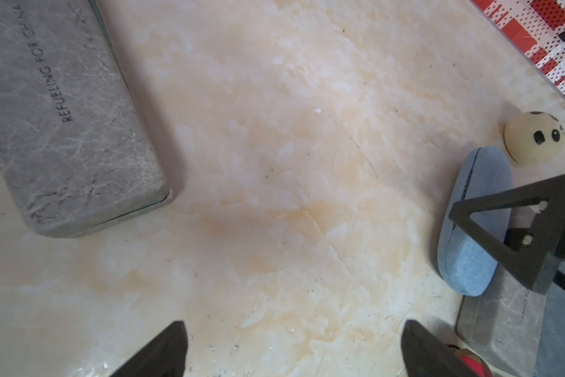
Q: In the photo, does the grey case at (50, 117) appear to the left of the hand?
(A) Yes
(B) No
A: A
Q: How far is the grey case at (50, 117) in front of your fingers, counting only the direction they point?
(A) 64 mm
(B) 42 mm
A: A
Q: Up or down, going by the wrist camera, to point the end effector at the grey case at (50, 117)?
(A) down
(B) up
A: B
